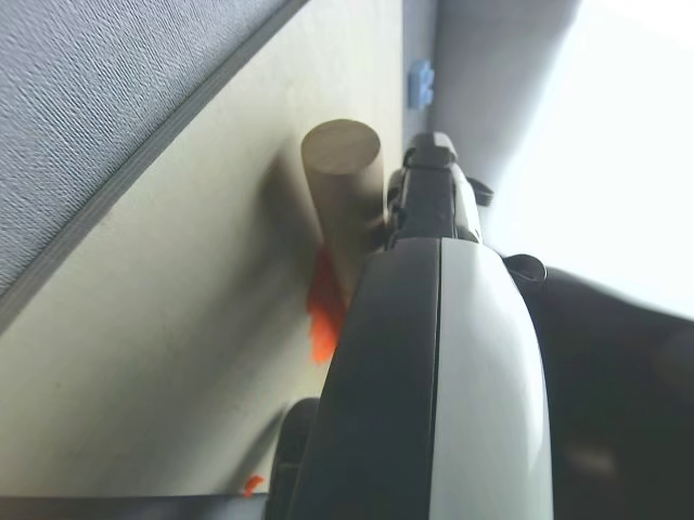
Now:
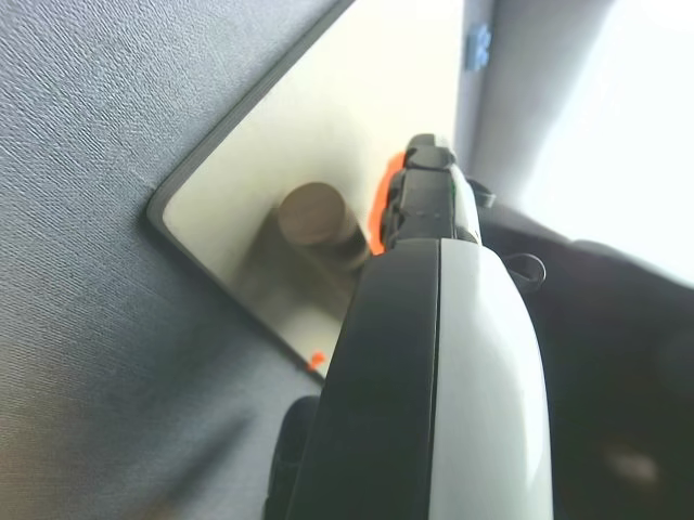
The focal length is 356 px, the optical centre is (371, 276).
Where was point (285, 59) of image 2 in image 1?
[123, 155]
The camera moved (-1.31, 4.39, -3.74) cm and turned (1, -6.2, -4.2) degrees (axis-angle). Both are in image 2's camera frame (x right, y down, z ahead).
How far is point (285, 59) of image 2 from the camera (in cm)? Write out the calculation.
Match in image 1: (123, 155)
Lens distortion: small
Without the rotation = (123, 155) rotated by (-1, 6.2, 4.2) degrees = (186, 154)
Parallax in x = 186 - 285 = -99 px
Pixels from centre = 186 - 371 = -185 px
Depth = (focal length * move right - pixels from centre * move ahead) / parallax = (356 * (-1.31) - (-185) * (-3.74)) / (-99) = (-466.36 - 691.9) / (-99) = -1158.26 / (-99) = 11.7 cm
